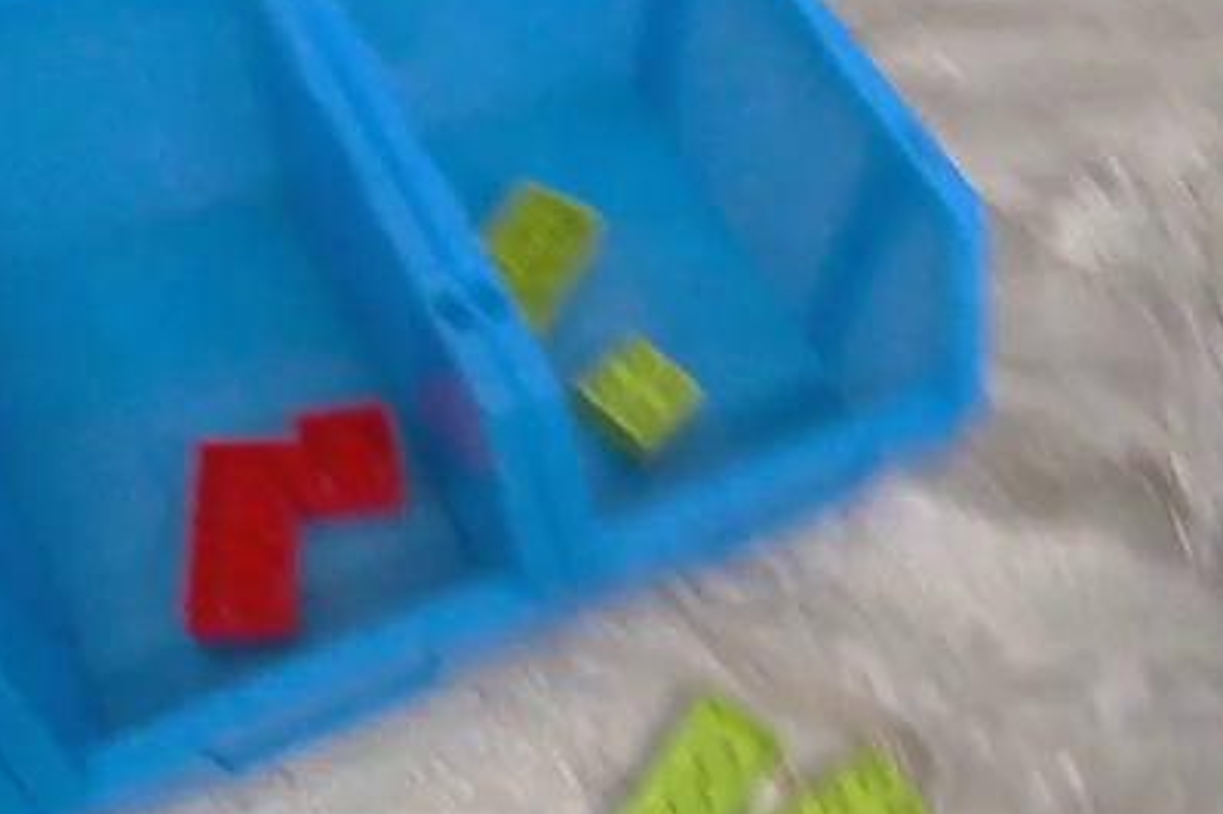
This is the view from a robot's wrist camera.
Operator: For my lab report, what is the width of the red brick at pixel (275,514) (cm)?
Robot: 3.2 cm
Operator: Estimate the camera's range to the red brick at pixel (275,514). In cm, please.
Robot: 38.8 cm
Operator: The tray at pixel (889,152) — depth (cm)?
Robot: 36.9 cm
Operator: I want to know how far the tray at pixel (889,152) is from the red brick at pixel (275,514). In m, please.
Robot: 0.224 m
